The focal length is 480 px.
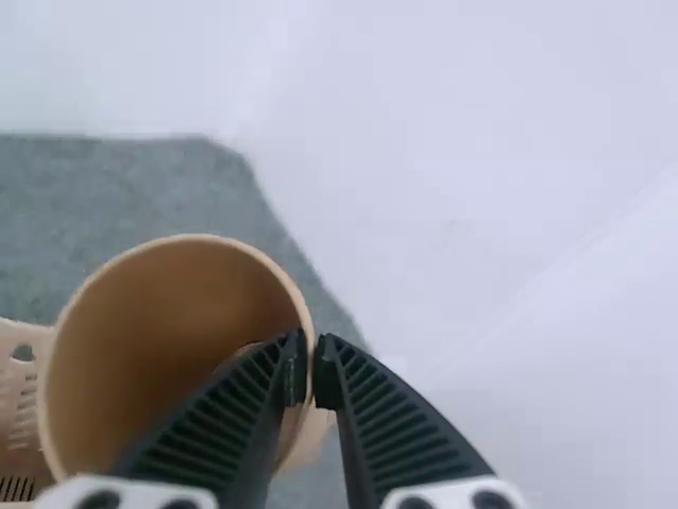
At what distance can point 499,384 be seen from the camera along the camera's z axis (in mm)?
459

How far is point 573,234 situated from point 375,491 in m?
0.359

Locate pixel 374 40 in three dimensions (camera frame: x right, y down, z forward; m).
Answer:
(0.025, -0.216, 0.483)

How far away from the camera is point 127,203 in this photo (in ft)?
1.630

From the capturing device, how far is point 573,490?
1.412ft

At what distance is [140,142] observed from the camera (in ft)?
1.869

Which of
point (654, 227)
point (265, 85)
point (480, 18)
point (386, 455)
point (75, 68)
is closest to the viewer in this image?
point (386, 455)

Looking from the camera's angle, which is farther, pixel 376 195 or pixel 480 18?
pixel 376 195

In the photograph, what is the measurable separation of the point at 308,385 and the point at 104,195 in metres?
0.441

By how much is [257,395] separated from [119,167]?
19.60 inches

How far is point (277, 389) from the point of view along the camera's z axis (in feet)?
0.355

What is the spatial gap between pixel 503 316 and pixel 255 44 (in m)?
0.413

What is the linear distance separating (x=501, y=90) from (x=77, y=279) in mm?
395

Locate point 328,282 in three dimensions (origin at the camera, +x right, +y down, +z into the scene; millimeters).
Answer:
(-25, 33, 573)

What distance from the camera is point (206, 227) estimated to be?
0.533m

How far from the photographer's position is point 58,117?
49.3 cm

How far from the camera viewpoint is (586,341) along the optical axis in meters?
0.399

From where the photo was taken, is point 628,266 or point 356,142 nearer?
point 628,266

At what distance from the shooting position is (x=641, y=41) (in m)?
0.334

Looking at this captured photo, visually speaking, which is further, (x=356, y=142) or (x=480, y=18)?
(x=356, y=142)

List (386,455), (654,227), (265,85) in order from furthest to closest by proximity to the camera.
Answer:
(265,85), (654,227), (386,455)

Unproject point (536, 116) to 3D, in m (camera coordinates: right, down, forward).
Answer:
(0.152, -0.113, 0.389)

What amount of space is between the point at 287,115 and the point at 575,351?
15.87 inches
